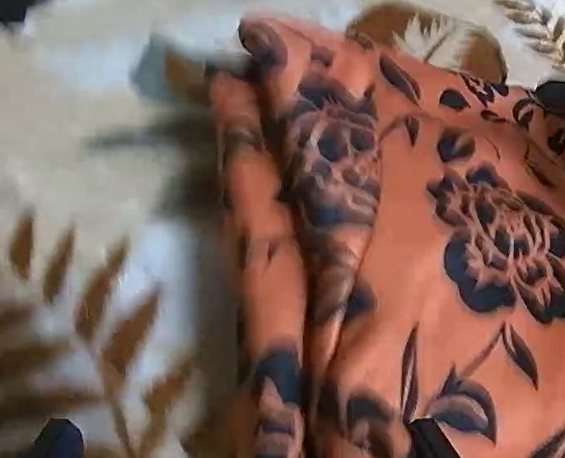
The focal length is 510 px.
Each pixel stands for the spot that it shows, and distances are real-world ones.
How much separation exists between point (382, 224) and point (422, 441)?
6.4 cm

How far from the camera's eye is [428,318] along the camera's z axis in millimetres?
132

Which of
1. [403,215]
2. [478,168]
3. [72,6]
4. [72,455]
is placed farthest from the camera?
[72,6]

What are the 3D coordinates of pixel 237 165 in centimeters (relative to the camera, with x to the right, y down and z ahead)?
(-1.3, -1.9, 15.2)

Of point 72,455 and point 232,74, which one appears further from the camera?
point 232,74

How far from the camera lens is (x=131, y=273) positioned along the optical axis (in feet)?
0.560

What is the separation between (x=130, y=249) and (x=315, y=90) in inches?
3.39

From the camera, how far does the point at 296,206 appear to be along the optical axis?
142 mm

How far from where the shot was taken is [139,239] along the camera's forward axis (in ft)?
0.593

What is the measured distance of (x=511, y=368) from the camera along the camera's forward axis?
138 mm

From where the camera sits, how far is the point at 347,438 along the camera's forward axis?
0.335 ft

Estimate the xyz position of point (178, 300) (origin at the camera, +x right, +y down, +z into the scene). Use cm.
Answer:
(-3.5, 2.4, 16.9)

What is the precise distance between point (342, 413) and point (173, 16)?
26.4 centimetres

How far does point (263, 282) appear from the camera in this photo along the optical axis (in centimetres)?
12.3

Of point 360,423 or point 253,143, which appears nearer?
point 360,423

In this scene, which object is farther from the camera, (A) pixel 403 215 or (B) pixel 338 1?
(B) pixel 338 1

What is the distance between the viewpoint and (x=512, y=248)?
0.164m

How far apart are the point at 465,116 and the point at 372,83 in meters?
0.048

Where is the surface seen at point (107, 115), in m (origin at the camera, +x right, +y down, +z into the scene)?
(-0.080, -0.054, 0.222)

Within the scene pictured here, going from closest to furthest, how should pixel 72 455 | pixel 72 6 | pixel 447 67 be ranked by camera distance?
pixel 72 455 < pixel 72 6 < pixel 447 67

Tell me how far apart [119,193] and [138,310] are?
0.054 m

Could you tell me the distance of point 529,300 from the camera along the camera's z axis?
154mm

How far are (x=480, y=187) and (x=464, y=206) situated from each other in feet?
0.056
